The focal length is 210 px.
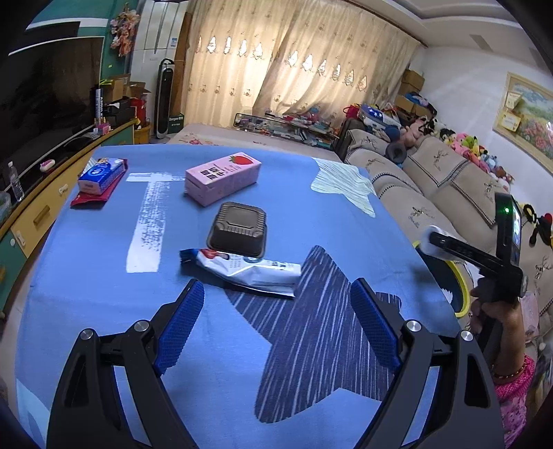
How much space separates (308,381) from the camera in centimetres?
15.0

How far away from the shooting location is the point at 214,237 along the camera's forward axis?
22.9 cm

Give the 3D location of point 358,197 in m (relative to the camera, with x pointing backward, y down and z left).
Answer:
(-0.432, -0.065, -0.181)

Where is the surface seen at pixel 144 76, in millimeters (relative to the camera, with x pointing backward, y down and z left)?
(-1503, -1601, 1377)

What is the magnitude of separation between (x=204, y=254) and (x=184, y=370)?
4.37 inches

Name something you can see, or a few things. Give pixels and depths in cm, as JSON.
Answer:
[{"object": "blue cloth", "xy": [104, 276], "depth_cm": 16.6}, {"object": "crumpled wrapper", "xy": [249, 269], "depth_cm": 20.4}]

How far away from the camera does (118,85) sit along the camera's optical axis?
114.7 cm

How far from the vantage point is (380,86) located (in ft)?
6.996

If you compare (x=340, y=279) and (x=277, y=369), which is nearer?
(x=277, y=369)

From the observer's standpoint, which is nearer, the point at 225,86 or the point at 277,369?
the point at 277,369

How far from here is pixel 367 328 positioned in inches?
3.48

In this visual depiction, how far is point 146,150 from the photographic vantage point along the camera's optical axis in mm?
335

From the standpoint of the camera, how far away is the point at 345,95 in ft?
7.573

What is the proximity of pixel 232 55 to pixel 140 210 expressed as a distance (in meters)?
2.682

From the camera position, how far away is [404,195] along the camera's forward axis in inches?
49.45

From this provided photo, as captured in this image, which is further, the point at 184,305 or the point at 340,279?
the point at 340,279

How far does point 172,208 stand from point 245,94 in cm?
267.1

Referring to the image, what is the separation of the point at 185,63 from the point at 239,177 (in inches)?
107.46
